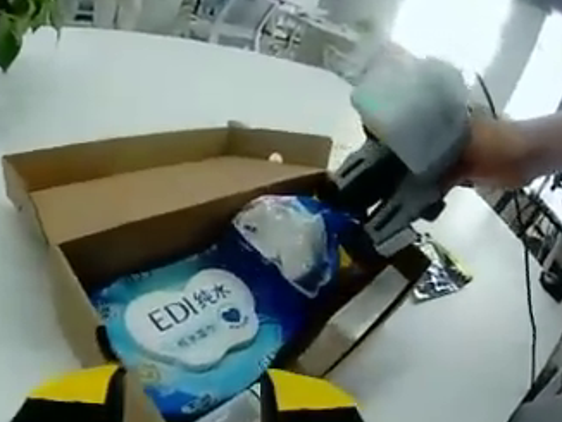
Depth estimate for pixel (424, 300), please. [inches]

Roughly 17.2 in.

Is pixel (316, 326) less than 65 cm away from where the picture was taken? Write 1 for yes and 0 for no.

1

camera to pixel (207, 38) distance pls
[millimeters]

2312 mm from the camera.

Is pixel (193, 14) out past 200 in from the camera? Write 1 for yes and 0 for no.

0

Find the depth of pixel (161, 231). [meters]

Pixel (161, 231) sits about 0.248 m away.

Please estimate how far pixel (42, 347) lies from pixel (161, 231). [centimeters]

~12.6 cm

